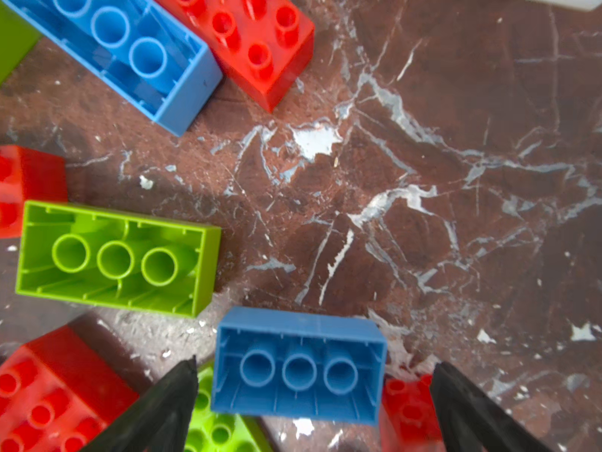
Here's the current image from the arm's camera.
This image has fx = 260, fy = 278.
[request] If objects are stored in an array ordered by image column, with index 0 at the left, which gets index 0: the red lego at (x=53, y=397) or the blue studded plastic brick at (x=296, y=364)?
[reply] the red lego
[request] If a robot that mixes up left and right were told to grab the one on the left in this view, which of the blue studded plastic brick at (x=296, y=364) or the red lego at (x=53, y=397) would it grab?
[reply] the blue studded plastic brick
